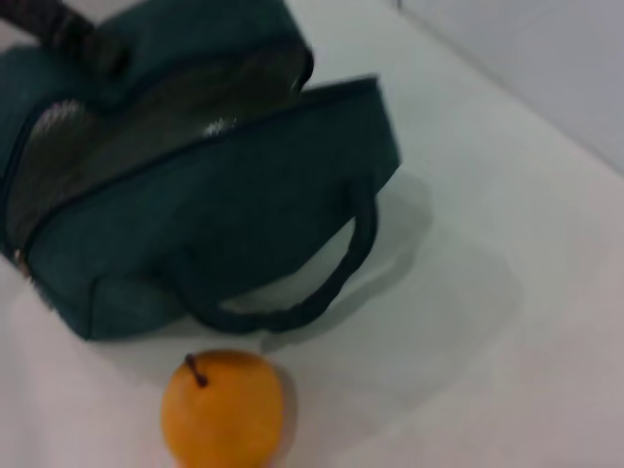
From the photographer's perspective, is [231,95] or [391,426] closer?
[231,95]

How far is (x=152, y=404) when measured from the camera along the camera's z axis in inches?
15.27

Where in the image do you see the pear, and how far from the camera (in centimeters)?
(222, 410), 32.2 centimeters

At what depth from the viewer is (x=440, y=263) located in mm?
436

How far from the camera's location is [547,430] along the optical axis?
0.358 m

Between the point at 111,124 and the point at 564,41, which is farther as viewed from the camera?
the point at 564,41

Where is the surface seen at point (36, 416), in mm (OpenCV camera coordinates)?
(-185, 119, 392)

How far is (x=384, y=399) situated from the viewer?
1.233 feet

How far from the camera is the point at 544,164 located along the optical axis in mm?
494

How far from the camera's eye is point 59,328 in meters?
0.430

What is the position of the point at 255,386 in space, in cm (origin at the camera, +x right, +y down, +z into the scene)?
(-3.6, 8.6, 33.9)

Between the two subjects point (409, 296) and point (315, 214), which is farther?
point (409, 296)

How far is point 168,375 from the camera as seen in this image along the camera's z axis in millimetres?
399

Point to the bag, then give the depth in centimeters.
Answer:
[196,195], 28.6 centimeters

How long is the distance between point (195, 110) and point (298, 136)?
2.03 inches

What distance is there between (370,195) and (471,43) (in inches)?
10.82

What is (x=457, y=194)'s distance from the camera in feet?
1.568

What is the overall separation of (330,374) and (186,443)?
0.105 meters

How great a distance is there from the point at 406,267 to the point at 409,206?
0.062m
